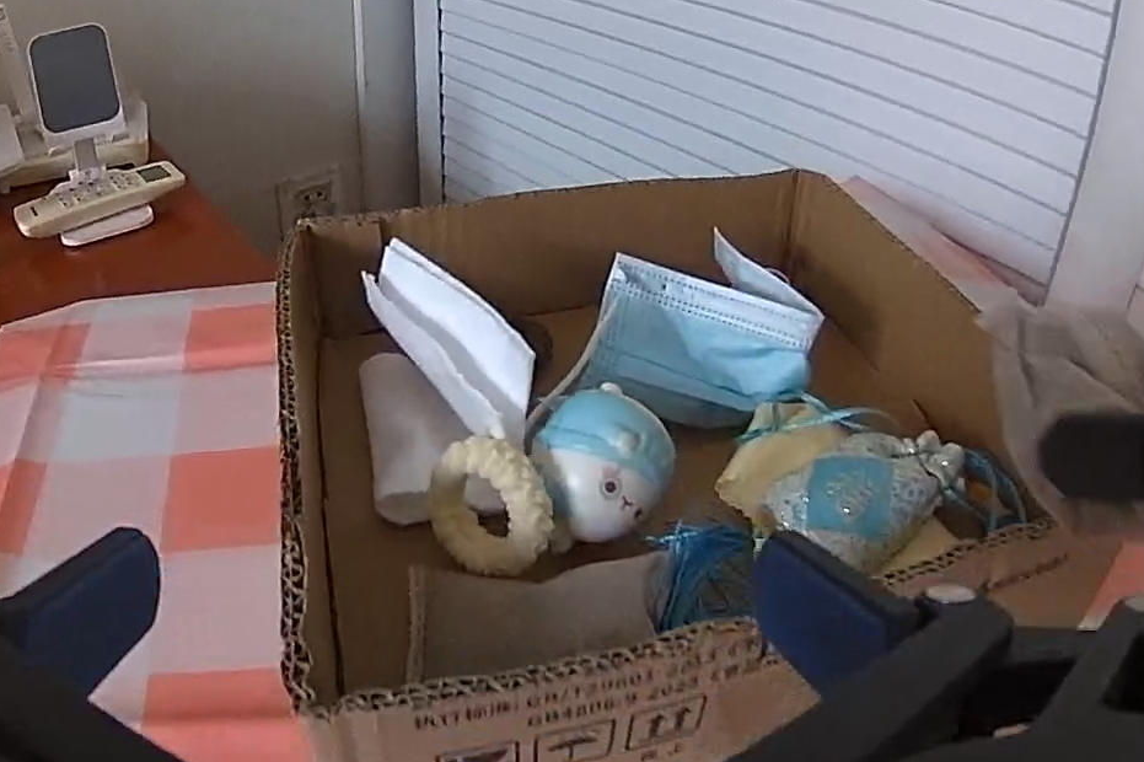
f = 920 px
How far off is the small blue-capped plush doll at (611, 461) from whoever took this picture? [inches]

11.0 inches

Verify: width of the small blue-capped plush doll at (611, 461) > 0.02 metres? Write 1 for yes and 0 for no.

1

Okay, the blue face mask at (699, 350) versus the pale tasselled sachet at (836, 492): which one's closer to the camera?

the pale tasselled sachet

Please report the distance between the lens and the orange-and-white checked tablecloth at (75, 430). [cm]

38.6 centimetres

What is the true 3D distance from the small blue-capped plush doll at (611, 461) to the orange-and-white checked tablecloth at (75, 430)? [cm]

24.4 centimetres

